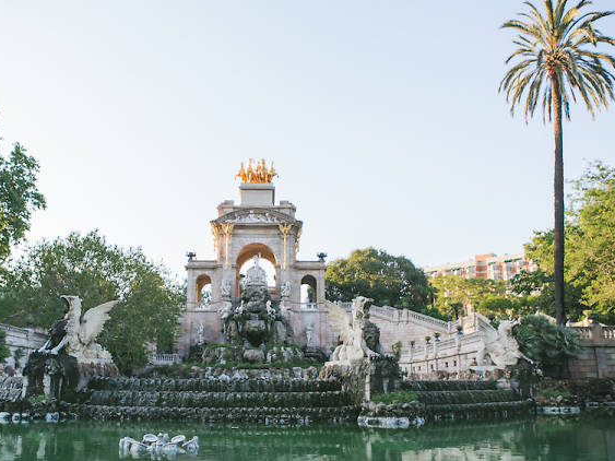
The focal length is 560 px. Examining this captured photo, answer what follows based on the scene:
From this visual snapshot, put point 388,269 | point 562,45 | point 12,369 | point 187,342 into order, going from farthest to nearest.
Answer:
point 388,269
point 187,342
point 562,45
point 12,369

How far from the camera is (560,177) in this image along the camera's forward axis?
87.9 ft

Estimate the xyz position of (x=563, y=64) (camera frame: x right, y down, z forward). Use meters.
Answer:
(11.85, -7.69, 26.88)

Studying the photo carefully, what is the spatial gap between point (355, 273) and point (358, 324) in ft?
145

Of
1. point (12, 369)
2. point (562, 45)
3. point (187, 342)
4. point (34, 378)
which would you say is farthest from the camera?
point (187, 342)

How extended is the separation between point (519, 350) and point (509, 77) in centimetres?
1442

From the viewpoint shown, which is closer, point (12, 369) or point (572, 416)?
point (572, 416)

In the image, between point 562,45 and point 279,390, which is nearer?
point 279,390

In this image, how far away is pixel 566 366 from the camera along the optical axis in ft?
78.4

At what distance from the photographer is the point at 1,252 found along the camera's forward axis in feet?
108

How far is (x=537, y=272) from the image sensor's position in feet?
132

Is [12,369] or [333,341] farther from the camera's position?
[333,341]

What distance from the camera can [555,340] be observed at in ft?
75.5

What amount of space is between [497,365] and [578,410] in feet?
9.38

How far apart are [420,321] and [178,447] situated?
108ft

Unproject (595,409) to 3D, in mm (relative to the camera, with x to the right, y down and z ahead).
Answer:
(10531, 6543, 21245)

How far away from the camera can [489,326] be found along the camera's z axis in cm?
2143

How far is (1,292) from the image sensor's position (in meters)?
33.4

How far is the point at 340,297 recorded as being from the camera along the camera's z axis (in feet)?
196

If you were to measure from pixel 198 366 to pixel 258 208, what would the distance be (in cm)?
1798

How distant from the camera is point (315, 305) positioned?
1644 inches

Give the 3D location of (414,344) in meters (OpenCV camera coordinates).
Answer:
(7.26, 7.79, 38.82)

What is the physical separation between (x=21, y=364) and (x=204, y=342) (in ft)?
46.1
